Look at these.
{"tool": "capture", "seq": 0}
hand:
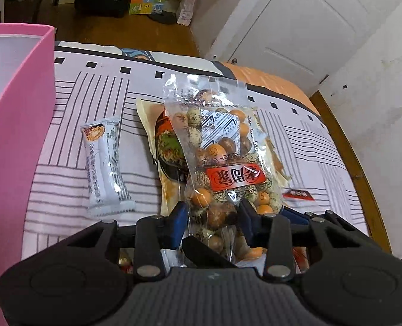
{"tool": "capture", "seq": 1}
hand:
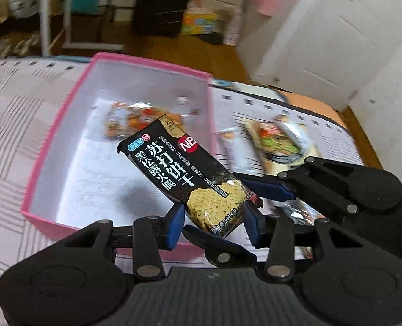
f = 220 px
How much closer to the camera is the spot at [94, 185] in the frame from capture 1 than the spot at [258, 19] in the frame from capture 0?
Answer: 700 millimetres
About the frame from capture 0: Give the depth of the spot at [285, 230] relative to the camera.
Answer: ~88 millimetres
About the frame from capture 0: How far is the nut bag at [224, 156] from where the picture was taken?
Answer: ~181 millimetres
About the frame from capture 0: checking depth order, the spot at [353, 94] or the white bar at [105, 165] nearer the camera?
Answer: the white bar at [105, 165]
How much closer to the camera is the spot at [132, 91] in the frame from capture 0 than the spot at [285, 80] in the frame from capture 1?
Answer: 1160 millimetres
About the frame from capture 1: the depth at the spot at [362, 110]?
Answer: ~1509 millimetres
